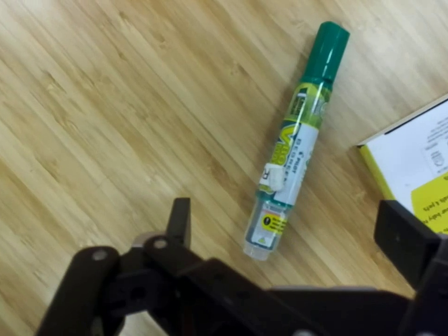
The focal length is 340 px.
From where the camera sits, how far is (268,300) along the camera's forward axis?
0.272ft

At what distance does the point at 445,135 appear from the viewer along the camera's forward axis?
19.1 centimetres

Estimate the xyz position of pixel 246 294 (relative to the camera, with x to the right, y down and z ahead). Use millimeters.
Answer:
(6, 32, 85)

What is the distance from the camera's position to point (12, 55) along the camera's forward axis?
0.193 meters

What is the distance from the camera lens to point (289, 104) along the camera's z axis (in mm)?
189

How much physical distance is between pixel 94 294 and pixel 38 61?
0.515 ft

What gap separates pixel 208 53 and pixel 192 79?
0.058 feet

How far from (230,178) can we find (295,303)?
0.116m

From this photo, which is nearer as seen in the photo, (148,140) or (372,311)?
(372,311)

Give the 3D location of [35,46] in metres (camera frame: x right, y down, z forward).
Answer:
(-0.106, -0.069, 0.193)

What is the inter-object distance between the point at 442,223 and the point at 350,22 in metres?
0.125

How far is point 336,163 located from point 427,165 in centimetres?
4.8

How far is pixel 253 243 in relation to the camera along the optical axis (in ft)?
0.598

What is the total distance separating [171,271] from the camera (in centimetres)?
10.0

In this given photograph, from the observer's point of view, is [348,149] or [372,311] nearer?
[372,311]

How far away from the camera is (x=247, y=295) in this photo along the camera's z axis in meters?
0.085

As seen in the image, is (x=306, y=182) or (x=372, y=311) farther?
(x=306, y=182)

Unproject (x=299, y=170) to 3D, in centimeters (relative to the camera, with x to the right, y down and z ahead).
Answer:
(4.0, 0.2, 18.1)

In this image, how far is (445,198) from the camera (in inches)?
7.56

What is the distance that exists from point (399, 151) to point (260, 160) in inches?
3.02

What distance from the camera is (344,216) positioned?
0.669 feet
